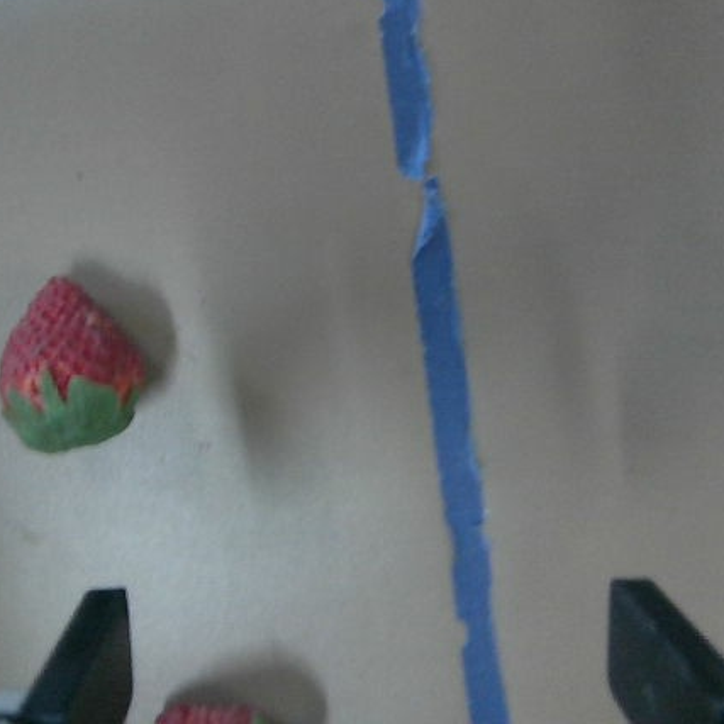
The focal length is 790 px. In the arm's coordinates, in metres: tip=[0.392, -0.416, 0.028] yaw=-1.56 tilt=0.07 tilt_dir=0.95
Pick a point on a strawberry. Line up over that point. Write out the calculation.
Strawberry: at (70, 384)
Spot straight below the gripper: (363, 544)
Error right in the image ≈ -0.061 m
Error up in the image ≈ 0.046 m
Image right, in the arm's axes = (cos(yaw), sin(yaw)) = (cos(-1.56), sin(-1.56)) = (0.011, -1.000)
Image up, in the arm's axes = (-sin(yaw), cos(yaw)) = (1.000, 0.011)
Move = error right × image right + error up × image up = -0.061 × (0.011, -1.000) + 0.046 × (1.000, 0.011) = (0.045, 0.062) m
Target = tip + move = (0.392, -0.416) + (0.045, 0.062) = (0.437, -0.354) m
Length of the move = √(0.045² + 0.062²) = 0.077 m
Already lined up (within 0.02 m)? 0.077 ≥ 0.02, so no
